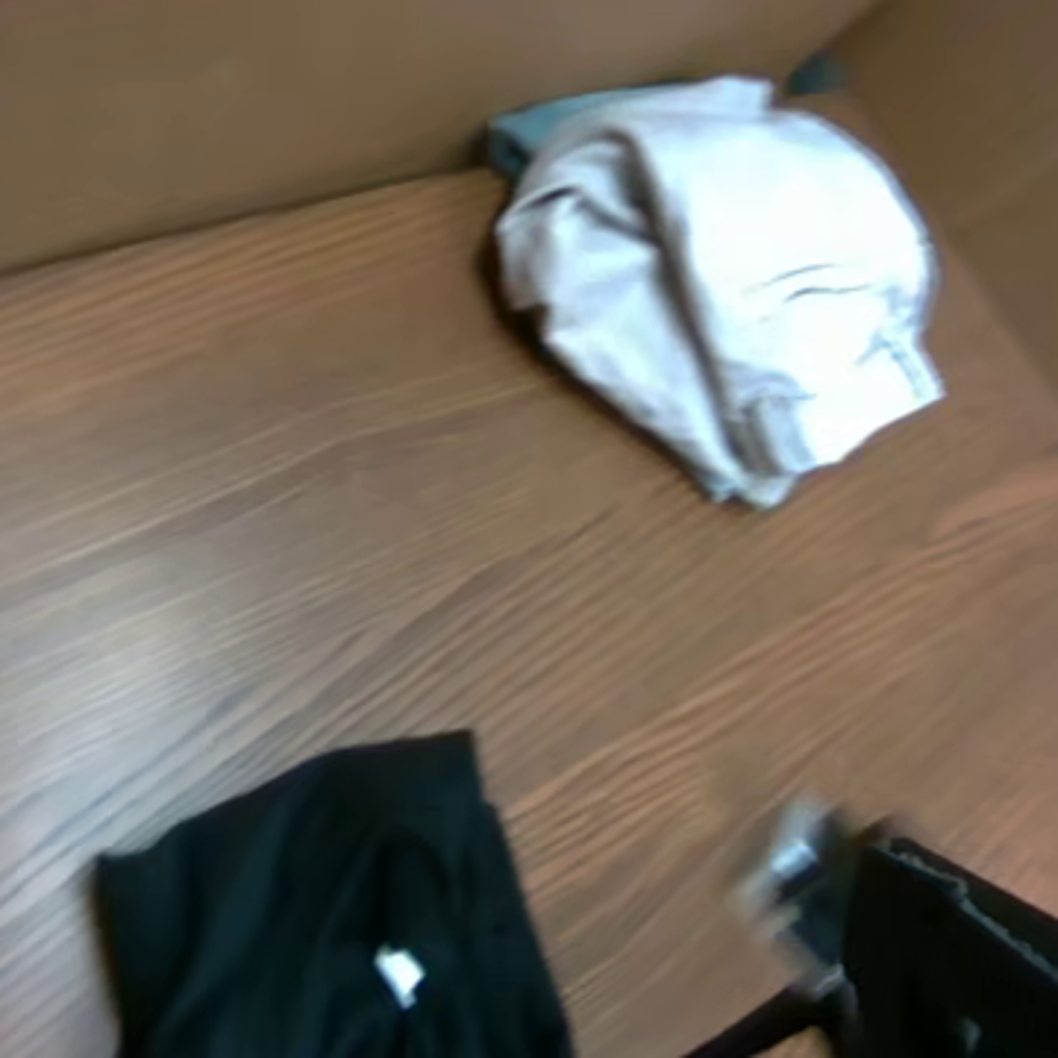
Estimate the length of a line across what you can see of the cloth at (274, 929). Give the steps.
Actual span: about 20.0 cm
Edges: (109, 954), (519, 893)
Span in pixels = sqrt((519 - 109)^2 + (954 - 893)^2) = 415 px
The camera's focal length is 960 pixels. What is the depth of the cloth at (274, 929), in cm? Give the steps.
Distance from the camera = focal length * actual span / span in pixels = 960 * 20.0 / 415 = 46.3 cm
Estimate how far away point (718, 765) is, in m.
0.566
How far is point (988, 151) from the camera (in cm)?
82.0
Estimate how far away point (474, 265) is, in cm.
64.1
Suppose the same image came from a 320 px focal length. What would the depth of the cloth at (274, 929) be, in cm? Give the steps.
Distance from the camera = focal length * actual span / span in pixels = 320 * 20.0 / 415 = 15.4 cm
